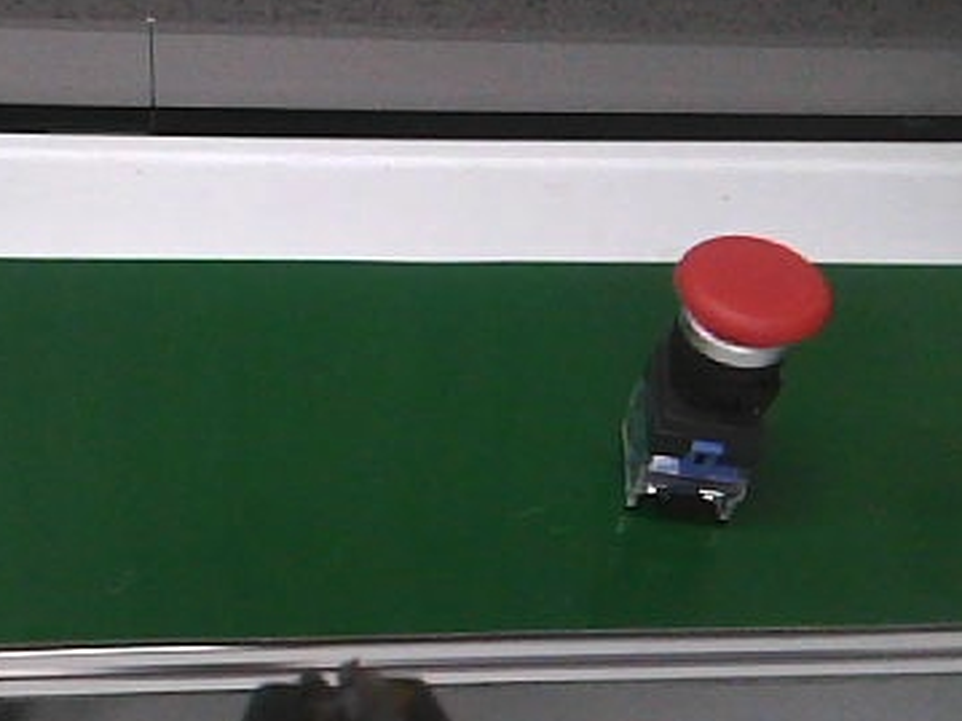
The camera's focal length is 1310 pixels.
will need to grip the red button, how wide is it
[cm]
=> 3.7 cm
